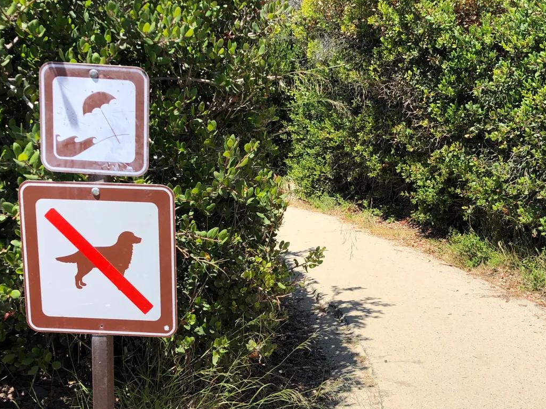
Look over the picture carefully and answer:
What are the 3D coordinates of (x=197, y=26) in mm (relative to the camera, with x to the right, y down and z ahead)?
(-397, -940, 3350)

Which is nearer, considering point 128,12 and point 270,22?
point 128,12

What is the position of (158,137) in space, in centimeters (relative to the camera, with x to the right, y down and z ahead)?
(-63, -37, 349)

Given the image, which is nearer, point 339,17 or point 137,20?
point 137,20

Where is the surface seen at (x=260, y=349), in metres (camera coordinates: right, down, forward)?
(-0.07, 0.90, 3.79)

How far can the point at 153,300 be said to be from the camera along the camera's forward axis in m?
2.29

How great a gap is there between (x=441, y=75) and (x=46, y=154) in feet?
22.9

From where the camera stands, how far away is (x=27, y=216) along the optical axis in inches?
89.4

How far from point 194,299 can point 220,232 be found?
1.42ft

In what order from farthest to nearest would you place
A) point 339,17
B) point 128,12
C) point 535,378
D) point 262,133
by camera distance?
point 339,17 → point 535,378 → point 262,133 → point 128,12

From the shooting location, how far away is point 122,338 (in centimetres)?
400

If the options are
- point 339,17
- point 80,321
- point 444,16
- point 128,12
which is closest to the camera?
point 80,321

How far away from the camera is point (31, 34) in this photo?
325 centimetres

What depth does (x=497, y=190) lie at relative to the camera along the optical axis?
720 centimetres

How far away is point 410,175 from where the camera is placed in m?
9.43

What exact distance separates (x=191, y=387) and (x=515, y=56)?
5.41 metres

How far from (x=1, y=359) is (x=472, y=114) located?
6.17 m

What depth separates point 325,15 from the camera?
416 inches

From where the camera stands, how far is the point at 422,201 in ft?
30.2

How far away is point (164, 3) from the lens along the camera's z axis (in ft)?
10.6

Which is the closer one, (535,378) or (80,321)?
(80,321)

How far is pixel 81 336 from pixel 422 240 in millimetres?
6441

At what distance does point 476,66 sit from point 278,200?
16.3 ft
